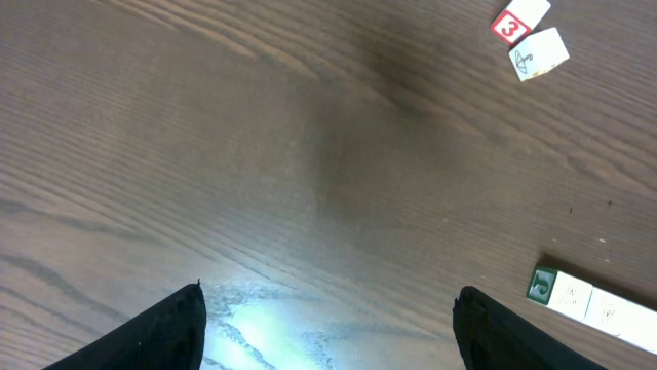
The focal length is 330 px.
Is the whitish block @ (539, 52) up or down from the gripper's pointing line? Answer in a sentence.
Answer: It's up in the gripper's frame.
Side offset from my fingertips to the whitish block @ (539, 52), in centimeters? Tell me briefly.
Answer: For the whitish block @ (539, 52): 18.0 centimetres right.
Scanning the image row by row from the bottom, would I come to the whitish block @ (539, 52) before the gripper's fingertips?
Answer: No.
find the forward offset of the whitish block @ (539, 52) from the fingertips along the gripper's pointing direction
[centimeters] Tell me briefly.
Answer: Around 23.5 centimetres forward.
